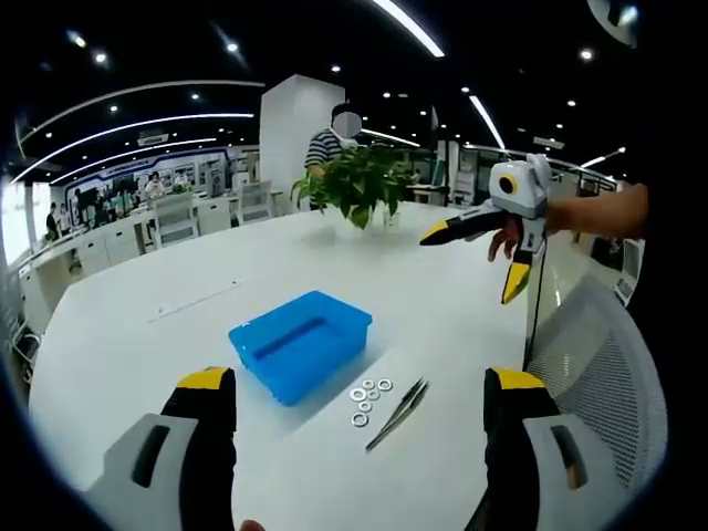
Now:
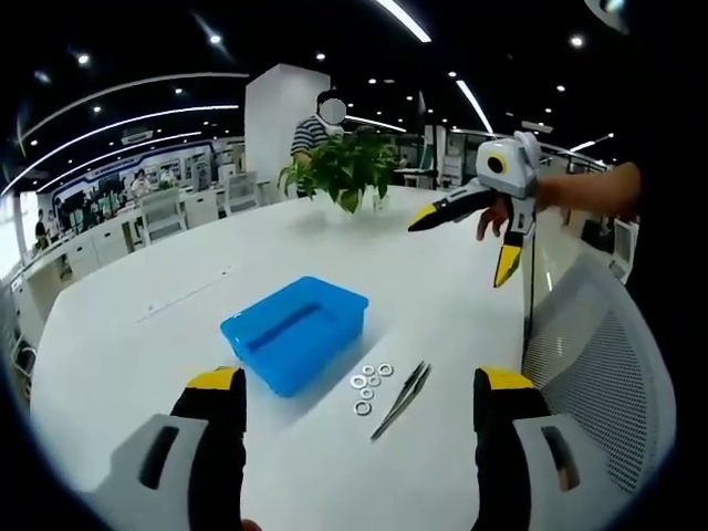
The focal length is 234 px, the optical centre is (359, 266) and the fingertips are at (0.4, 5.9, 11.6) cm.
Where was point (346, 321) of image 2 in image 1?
[351, 336]
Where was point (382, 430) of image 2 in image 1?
[377, 441]
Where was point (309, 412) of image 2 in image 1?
[309, 421]
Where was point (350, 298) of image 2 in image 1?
[354, 314]
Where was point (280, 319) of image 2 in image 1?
[287, 330]
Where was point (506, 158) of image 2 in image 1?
[516, 179]
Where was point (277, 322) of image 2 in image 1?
[284, 333]
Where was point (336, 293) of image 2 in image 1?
[342, 309]
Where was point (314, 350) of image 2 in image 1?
[318, 362]
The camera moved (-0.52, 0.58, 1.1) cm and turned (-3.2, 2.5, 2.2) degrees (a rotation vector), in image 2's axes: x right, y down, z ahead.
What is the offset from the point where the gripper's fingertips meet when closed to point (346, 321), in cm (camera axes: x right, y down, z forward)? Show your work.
Match in image 1: (351, 336)
Lens distortion: small
Without the rotation = (351, 336) rotated by (3.2, -2.5, -2.2) degrees = (343, 323)
Parallax in x = 343 - 346 = -3 px, too small to triangulate
Depth ≈ 27.9 cm
Right of the camera = (x - centre x) · depth / focal length = (346 - 359) · 27.9 / 234 = -1.6 cm
Down from the camera = (y - centre y) · depth / focal length = (321 - 266) · 27.9 / 234 = 6.6 cm
Offset = (right, down, depth) - fingertips = (-1.6, 6.6, 27.9) - (0.4, 5.9, 11.6) = (-2.0, 0.7, 16.3) cm
Between the fingers? no
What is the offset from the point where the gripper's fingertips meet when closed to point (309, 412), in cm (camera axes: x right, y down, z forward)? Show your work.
Match in image 1: (309, 421)
Lens distortion: too large to triangulate
Depth ≈ 20.9 cm
Right of the camera ≈ -5.3 cm
Down from the camera ≈ 15.3 cm
Offset = (right, down, depth) - fingertips = (-5.3, 15.3, 20.9) - (0.4, 5.9, 11.6) = (-5.7, 9.4, 9.3) cm
Between the fingers? no
